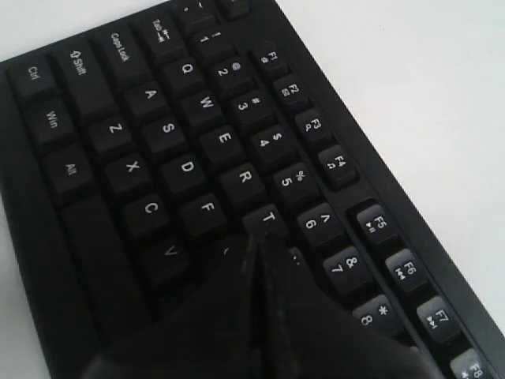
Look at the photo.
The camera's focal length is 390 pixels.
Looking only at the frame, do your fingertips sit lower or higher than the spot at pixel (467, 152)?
Lower.
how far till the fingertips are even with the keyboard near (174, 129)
Approximately 5.5cm.
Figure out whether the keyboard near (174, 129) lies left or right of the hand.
Left.
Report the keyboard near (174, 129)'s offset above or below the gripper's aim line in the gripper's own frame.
Up 3.5cm.
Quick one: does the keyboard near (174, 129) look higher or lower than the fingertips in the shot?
Higher.
